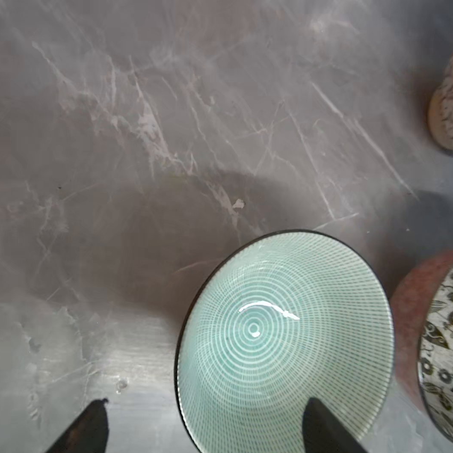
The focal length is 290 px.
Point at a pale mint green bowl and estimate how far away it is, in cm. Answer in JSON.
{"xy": [286, 337], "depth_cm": 18.4}
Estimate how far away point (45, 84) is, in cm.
15.2
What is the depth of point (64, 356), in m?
0.161
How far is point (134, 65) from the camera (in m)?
0.162
